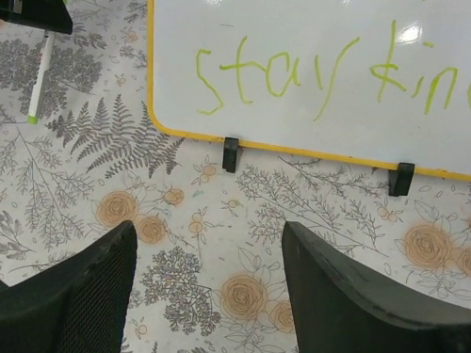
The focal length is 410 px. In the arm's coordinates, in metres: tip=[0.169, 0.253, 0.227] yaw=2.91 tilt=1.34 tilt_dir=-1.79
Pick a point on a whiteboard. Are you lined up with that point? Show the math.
Whiteboard: pixel (313, 44)
Going straight down, the gripper lands at: (233, 318)
Offset right in the picture: about 0.075 m
Offset up in the picture: about 0.200 m
Picture right, in the arm's axes = (cos(yaw), sin(yaw)) = (cos(2.91), sin(2.91)) = (-0.973, 0.230)
Picture up, in the arm's axes = (-sin(yaw), cos(yaw)) = (-0.230, -0.973)
Move = offset right * picture right + offset up * picture up = 0.075 * (-0.973, 0.230) + 0.200 * (-0.230, -0.973) = (-0.119, -0.177) m
Goal = tip + move = (0.169, 0.253) + (-0.119, -0.177) = (0.050, 0.076) m
Distance to move = sqrt((-0.119)^2 + (-0.177)^2) = 0.213 m
Lined up (within 0.02 m)? 0.213 >= 0.02, so no
